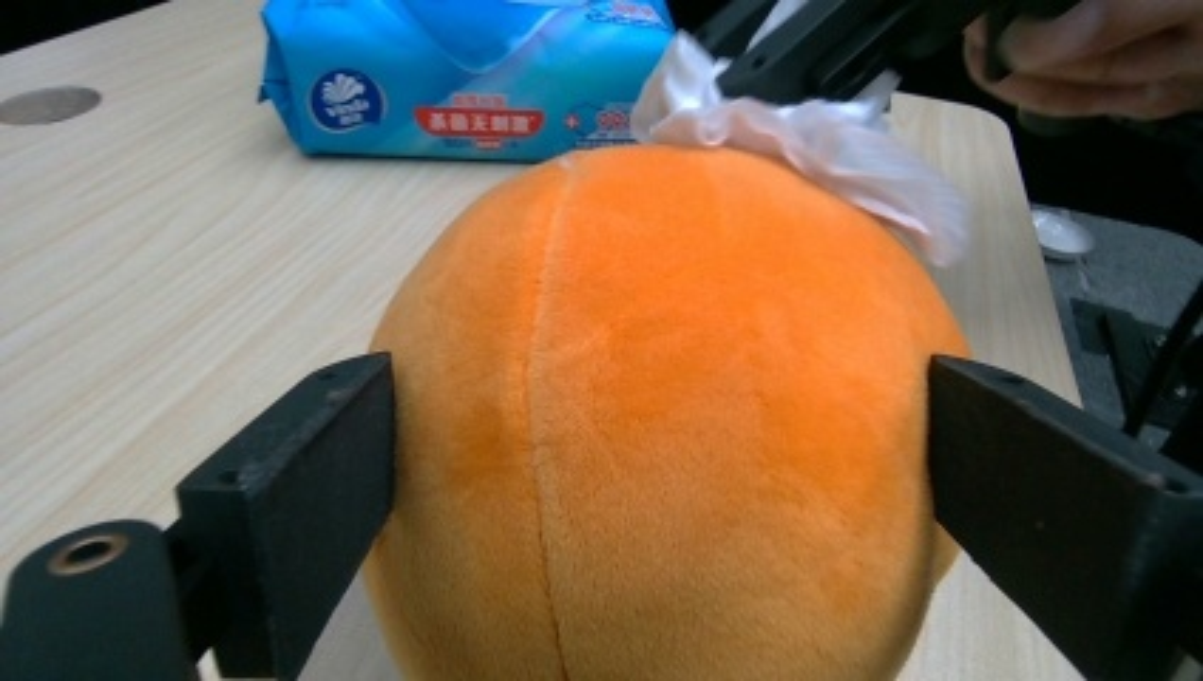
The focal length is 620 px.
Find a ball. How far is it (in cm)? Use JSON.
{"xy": [668, 427], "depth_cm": 7.7}
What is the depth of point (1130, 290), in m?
1.324
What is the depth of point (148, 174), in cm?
29.3
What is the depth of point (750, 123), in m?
0.120
